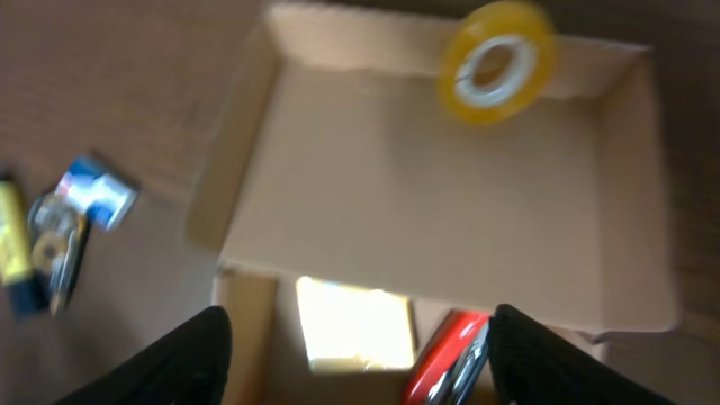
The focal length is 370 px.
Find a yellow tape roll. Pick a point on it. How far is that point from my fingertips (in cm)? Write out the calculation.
Where the fingertips would meet: at (355, 335), depth ≈ 9.5 cm
Yellow tape roll: at (498, 62), depth ≈ 18.0 cm
Forward = object depth - fingertip depth = 18.0 - 9.5 = 8.5 cm
Right of the fingertips ≈ 7.1 cm
Down from the fingertips ≈ -10.3 cm
Distance = sqrt(forward^2 + right^2 + down^2) = sqrt(8.5^2 + 7.1^2 + (-10.3)^2) = 15.1 cm
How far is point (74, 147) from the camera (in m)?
0.293
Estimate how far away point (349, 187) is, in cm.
18.1
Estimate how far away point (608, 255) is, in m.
0.168
